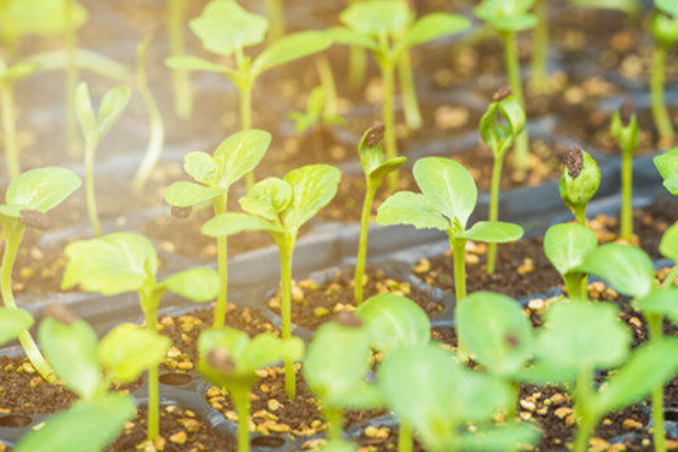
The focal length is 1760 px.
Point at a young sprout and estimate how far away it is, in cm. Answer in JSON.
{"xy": [283, 223], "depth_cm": 51.5}
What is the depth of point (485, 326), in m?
0.426
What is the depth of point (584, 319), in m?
0.410
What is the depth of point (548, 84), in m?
0.809
